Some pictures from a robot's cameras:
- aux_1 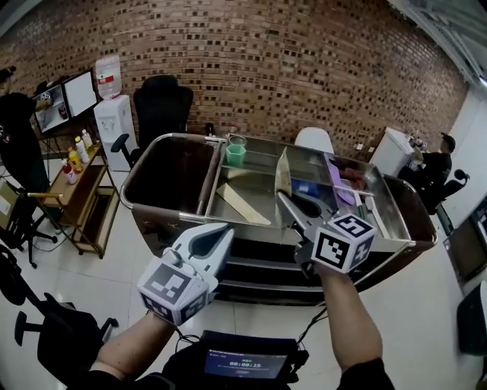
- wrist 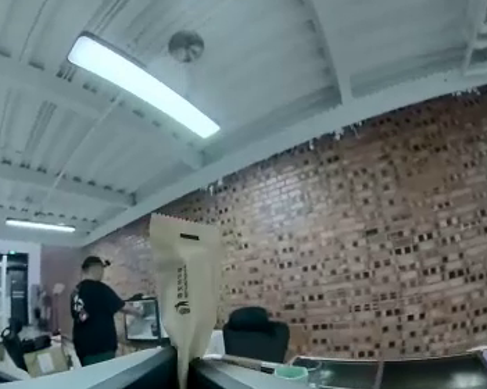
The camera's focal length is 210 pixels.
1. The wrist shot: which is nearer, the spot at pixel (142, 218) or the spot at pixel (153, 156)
The spot at pixel (153, 156)
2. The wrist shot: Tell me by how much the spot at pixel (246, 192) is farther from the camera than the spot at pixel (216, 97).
60 cm
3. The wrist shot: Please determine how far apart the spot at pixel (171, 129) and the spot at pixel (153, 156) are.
72 cm
